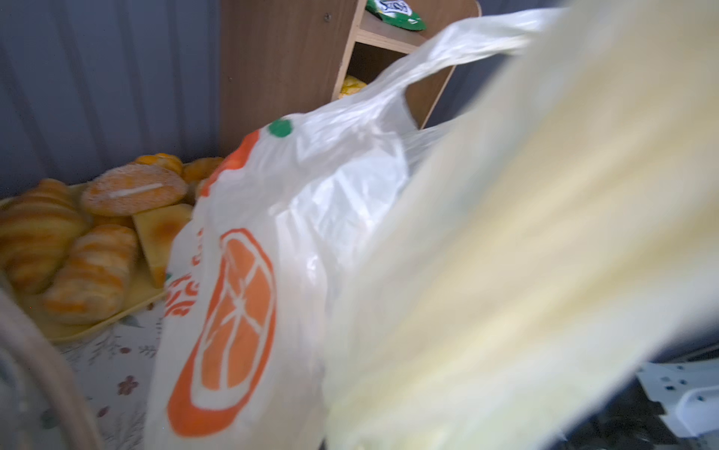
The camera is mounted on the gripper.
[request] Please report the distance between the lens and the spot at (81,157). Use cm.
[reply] 35.8 cm
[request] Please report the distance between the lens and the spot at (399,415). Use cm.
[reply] 8.3 cm
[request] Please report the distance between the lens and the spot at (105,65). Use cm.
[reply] 32.3 cm
